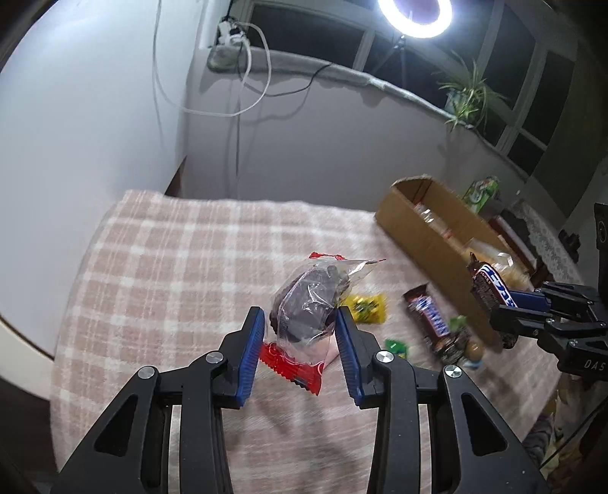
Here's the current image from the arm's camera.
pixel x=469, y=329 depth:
224 mm
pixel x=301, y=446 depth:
119 mm
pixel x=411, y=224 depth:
260 mm
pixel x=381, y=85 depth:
481 mm
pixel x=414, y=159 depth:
676 mm
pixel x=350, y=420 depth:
138 mm
